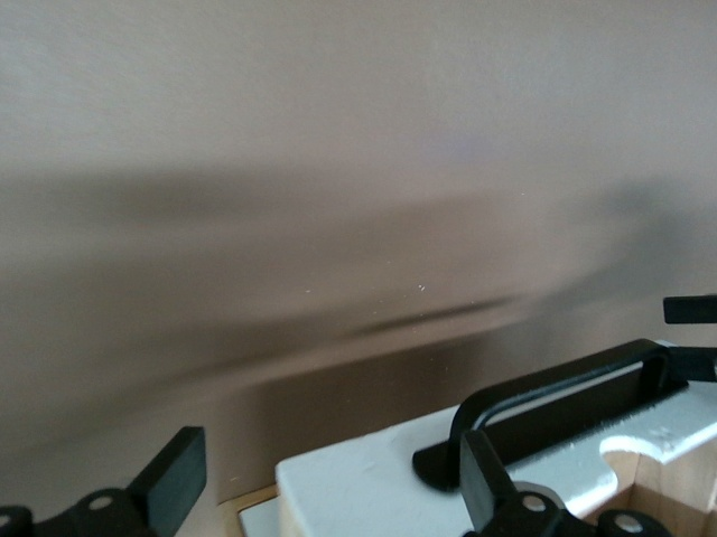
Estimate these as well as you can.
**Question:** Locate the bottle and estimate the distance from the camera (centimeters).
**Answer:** Not in view

**Question:** What's the distance from my viewpoint to the handle at (559, 398)? A rough figure will do.
**Answer:** 25 centimetres

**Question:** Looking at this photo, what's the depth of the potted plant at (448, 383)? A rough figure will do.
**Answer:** Potted plant not found

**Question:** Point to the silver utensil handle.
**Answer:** Not in frame

